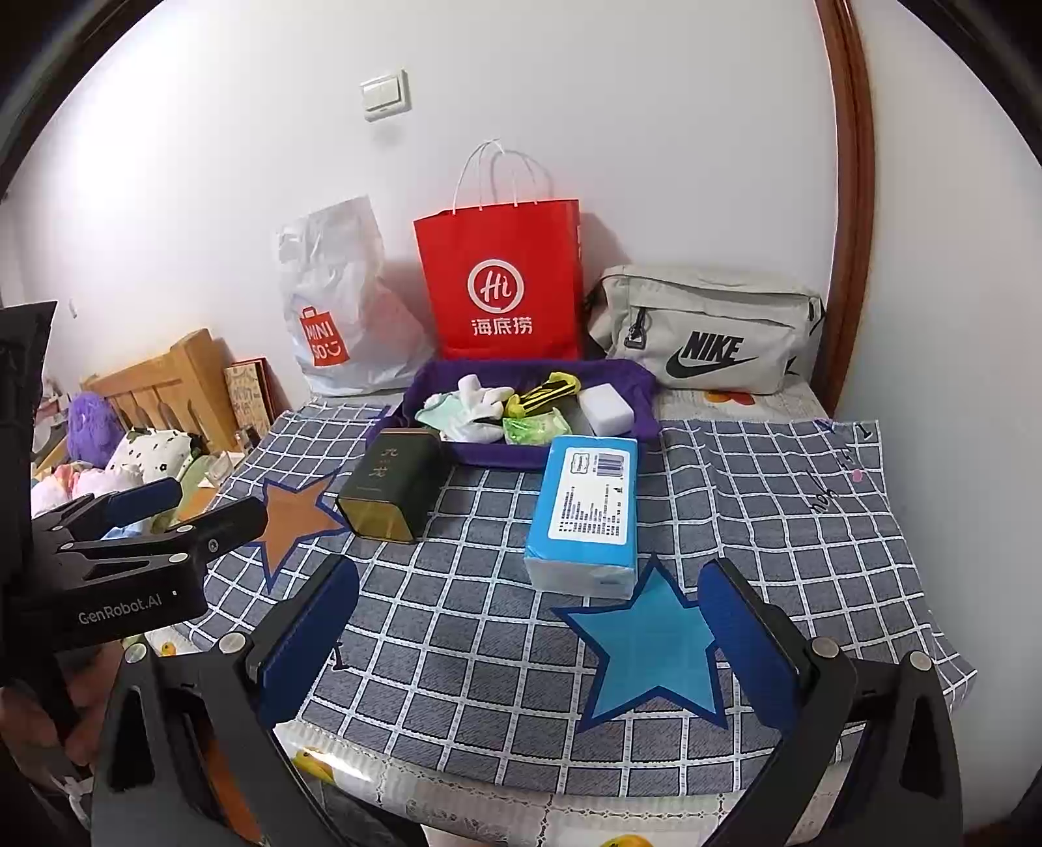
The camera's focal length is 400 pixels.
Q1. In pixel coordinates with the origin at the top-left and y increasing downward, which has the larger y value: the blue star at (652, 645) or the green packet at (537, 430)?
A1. the blue star

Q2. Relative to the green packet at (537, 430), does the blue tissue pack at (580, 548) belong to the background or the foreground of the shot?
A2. the foreground

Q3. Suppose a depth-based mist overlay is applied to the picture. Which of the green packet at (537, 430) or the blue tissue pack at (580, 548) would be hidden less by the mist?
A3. the blue tissue pack

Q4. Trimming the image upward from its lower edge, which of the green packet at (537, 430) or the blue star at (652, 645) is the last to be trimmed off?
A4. the green packet

